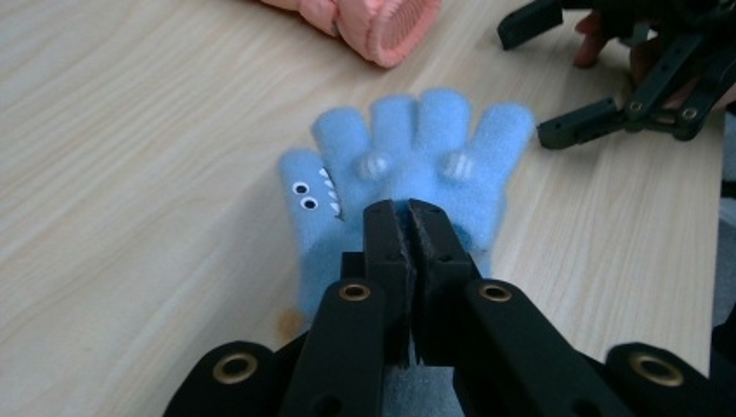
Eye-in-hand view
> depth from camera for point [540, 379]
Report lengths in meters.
0.051 meters
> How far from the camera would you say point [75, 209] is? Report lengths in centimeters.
16.2 centimeters
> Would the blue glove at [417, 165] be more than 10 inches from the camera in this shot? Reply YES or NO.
NO
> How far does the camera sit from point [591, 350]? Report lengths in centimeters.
17.8 centimeters
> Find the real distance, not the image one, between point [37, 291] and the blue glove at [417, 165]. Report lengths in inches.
6.1 inches
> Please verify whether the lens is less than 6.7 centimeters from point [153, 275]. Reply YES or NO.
NO
